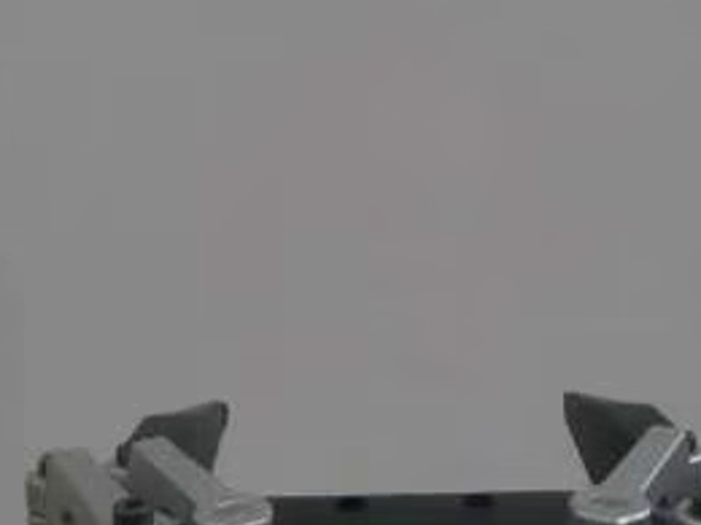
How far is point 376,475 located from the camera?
2.038 ft

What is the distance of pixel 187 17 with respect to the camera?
0.633m

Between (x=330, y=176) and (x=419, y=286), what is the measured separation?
100 millimetres

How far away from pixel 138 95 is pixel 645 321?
393 millimetres

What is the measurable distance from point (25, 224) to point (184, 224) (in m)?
0.113

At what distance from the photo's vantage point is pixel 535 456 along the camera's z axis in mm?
619

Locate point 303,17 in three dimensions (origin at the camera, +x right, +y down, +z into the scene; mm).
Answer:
(-33, -176, 630)

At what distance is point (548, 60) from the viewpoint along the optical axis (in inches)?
24.66

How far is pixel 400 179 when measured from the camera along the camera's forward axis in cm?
62.6

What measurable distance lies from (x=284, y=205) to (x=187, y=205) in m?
0.069

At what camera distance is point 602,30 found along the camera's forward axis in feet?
2.059

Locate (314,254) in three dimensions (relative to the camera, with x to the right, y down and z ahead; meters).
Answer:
(-0.025, -0.006, 0.626)

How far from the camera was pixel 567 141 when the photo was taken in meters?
0.625

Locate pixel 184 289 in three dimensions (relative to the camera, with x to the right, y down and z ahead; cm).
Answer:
(-11.6, 1.8, 62.8)

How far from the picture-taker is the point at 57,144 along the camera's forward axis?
0.633 metres

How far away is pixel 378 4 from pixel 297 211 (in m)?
0.160

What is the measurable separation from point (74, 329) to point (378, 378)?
0.216 meters

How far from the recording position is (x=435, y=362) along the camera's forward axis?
2.041 ft
